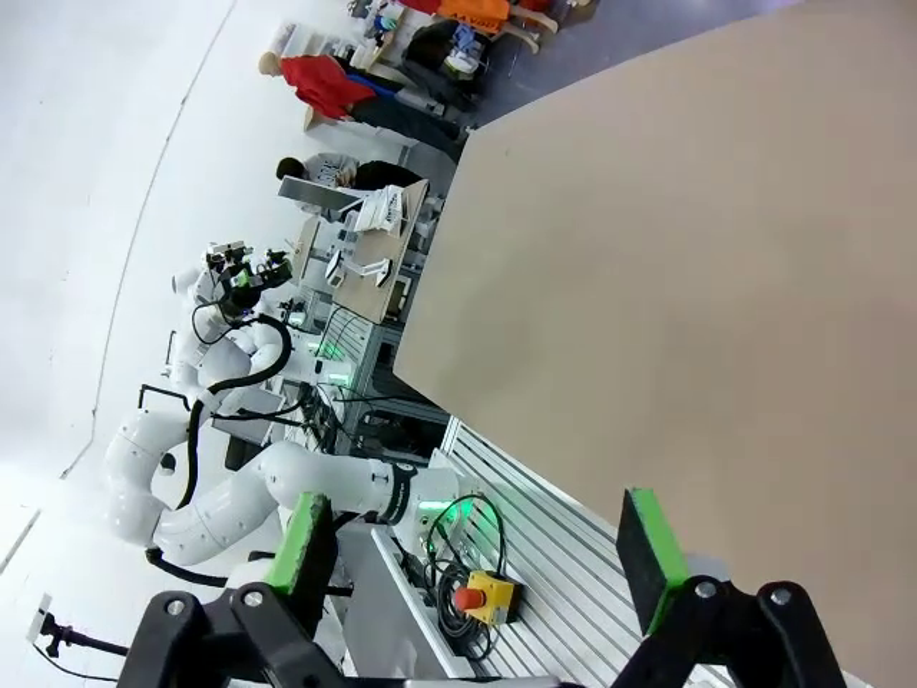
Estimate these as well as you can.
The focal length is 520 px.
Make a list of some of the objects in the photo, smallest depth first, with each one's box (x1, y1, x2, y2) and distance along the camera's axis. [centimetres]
wooden desk: [395, 0, 917, 687]; 48.5 cm
yellow emergency stop box: [466, 570, 522, 626]; 77.5 cm
wooden desk: [332, 181, 428, 324]; 227.1 cm

